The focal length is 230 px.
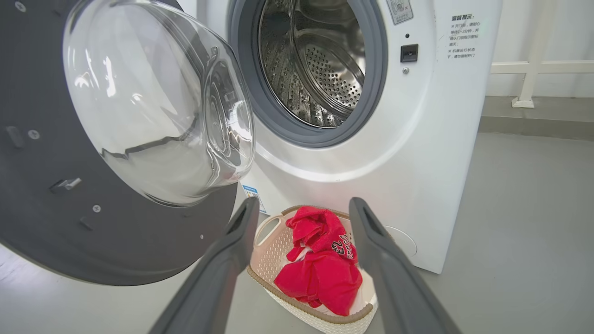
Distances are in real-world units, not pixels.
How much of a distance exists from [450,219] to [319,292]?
0.296m

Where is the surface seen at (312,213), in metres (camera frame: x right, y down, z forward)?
(0.035, 0.061, 0.516)

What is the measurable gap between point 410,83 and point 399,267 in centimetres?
35.1

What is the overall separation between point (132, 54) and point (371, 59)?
317 mm

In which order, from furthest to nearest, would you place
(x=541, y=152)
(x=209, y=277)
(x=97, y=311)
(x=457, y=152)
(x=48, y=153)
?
(x=541, y=152)
(x=97, y=311)
(x=457, y=152)
(x=48, y=153)
(x=209, y=277)

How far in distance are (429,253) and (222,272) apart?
53.7cm

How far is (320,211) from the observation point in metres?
0.525

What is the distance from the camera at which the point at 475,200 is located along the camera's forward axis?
27.25 inches

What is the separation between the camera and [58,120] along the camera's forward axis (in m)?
0.192

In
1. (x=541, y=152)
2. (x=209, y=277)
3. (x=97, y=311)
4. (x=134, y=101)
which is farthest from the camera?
(x=541, y=152)

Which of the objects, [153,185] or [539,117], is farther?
[539,117]

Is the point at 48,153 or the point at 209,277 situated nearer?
the point at 209,277

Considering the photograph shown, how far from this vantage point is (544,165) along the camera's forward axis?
742mm

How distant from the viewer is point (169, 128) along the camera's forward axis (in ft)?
0.909

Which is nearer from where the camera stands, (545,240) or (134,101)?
(134,101)

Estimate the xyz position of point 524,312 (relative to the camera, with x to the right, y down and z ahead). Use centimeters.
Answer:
(46.1, 25.5, 43.3)

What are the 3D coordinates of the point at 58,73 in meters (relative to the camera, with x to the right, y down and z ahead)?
(-0.213, -0.101, 0.193)

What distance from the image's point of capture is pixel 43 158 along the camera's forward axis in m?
0.181

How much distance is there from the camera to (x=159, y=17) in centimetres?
27.0

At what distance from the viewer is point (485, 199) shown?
687mm

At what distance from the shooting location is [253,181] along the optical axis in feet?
2.364

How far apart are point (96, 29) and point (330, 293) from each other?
1.785ft

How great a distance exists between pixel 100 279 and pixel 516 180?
3.454 feet
